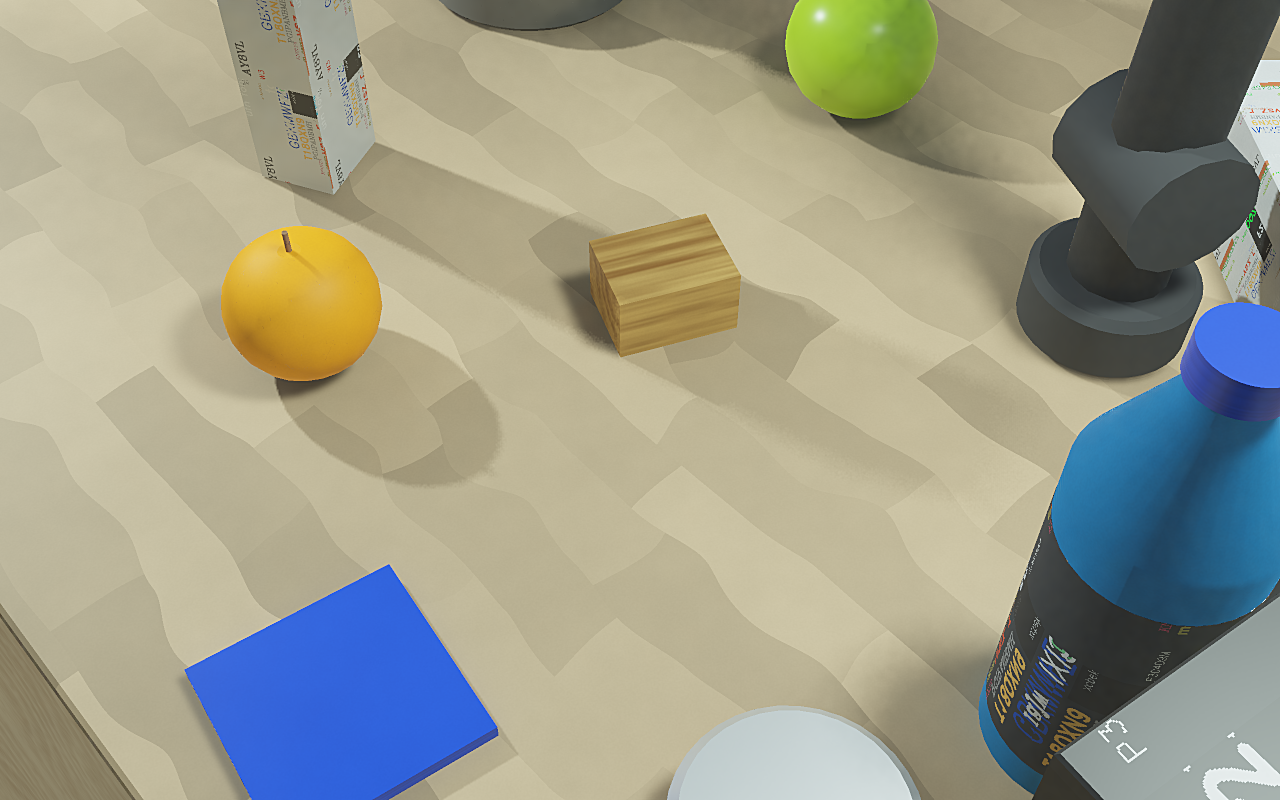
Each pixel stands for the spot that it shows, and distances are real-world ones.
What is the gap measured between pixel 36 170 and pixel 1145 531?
572 millimetres

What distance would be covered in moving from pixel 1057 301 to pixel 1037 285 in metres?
0.013

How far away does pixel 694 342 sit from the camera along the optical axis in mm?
640

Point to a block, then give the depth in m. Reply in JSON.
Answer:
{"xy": [664, 284], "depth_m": 0.617}

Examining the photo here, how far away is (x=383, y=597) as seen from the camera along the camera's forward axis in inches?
21.39

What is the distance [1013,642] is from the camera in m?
0.470

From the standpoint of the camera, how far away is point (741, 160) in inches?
28.46

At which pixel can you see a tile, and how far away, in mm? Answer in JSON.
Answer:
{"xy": [342, 699], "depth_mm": 515}

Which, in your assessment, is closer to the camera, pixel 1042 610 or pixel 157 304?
pixel 1042 610

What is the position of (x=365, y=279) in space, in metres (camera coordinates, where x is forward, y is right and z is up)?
(0.599, -0.116, 0.051)

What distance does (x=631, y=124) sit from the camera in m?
0.742

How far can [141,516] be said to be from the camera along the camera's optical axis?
576 mm

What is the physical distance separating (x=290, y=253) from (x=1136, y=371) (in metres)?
0.366

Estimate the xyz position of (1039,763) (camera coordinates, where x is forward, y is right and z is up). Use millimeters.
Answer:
(483, 136, -124)

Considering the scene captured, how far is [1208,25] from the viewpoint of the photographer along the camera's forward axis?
506 millimetres

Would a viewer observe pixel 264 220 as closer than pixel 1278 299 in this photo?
No

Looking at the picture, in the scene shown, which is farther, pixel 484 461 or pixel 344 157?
pixel 344 157

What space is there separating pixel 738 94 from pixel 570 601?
32.9 centimetres

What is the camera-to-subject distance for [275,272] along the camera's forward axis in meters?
0.582
